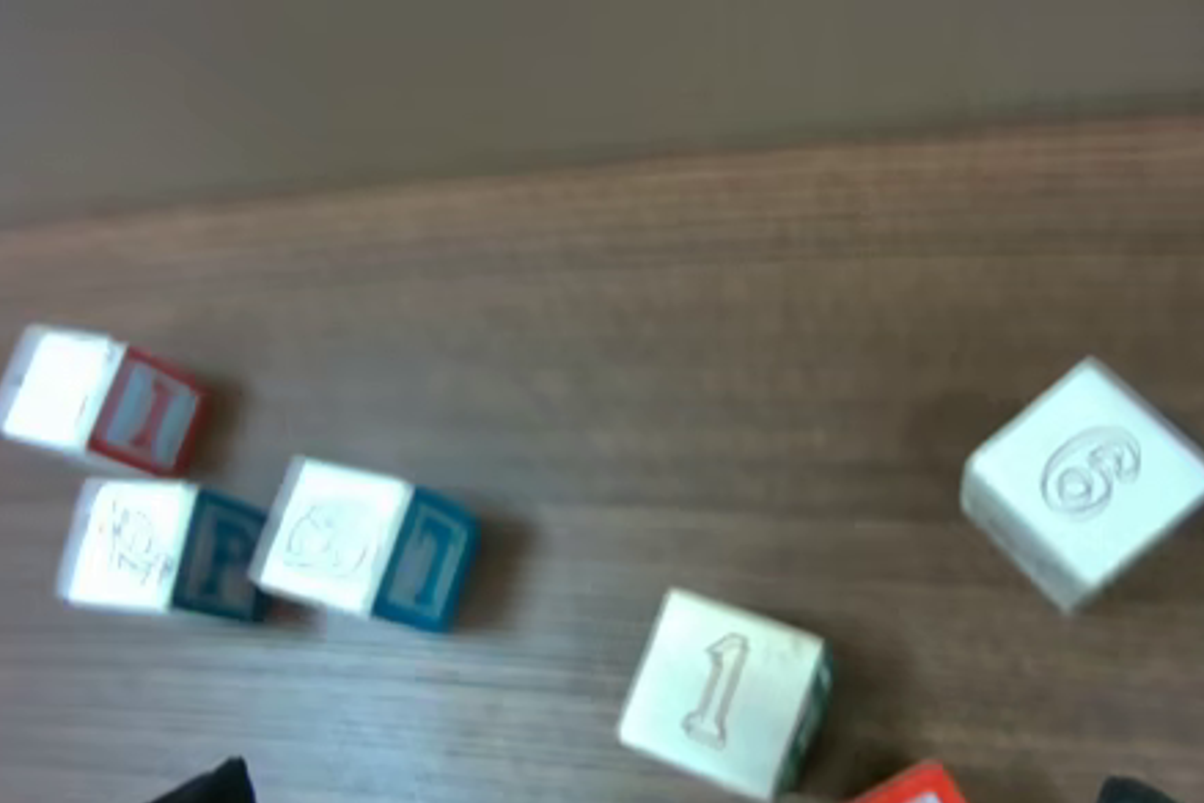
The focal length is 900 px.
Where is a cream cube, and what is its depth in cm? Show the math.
Pixel: (1084, 482)
Edges: (1017, 415), (1147, 546)
Span in the image = √((1147 − 1017)² + (546 − 415)²) = 185 px
Actual span ≈ 3.2 cm
Distance = focal length × actual span / span in the image = 900 × 3.2 / 185 = 15.6 cm
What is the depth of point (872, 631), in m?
0.19
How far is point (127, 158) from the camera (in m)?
0.27
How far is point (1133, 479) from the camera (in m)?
0.16
